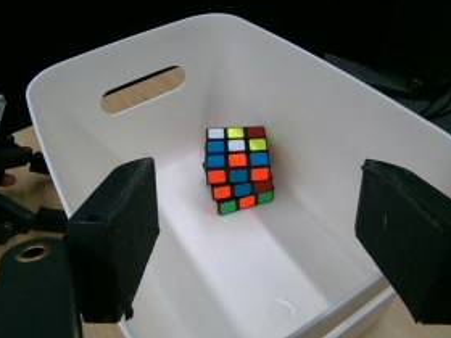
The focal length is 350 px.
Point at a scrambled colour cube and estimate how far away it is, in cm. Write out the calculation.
Position in the image: (235, 163)
Opposite edges: (232, 128), (242, 208)
Span in the image = sqrt((242 - 232)^2 + (208 - 128)^2) = 81 px
Physical span: about 7.5 cm
Depth = focal length * physical span / span in the image = 350 * 7.5 / 81 = 32.4 cm
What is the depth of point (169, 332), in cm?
26.4
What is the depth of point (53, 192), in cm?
38.3
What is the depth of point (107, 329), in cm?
27.4
